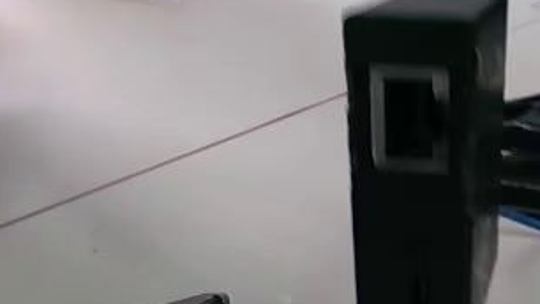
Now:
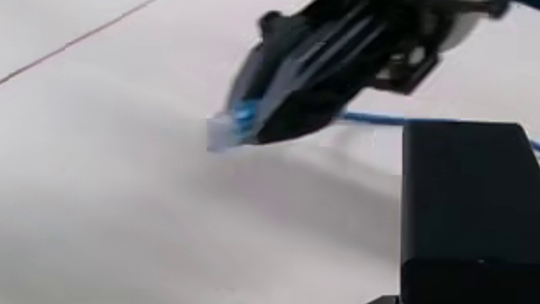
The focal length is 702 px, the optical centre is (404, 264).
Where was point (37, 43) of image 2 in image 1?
[321, 88]
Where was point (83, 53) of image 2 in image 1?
hidden
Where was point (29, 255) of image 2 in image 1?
[280, 287]
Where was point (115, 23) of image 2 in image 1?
hidden
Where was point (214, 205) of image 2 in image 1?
hidden
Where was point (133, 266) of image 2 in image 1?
out of view
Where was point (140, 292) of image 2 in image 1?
out of view
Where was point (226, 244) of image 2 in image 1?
out of view
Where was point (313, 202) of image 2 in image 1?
out of view
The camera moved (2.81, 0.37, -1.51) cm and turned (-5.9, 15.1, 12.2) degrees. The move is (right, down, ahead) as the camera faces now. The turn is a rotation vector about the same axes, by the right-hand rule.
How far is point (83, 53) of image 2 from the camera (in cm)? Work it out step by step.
In image 1: hidden, so can't triangulate
Depth by eye ~ 41.2 cm
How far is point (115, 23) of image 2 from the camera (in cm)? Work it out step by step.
In image 1: hidden, so can't triangulate
Depth by eye ~ 45.3 cm
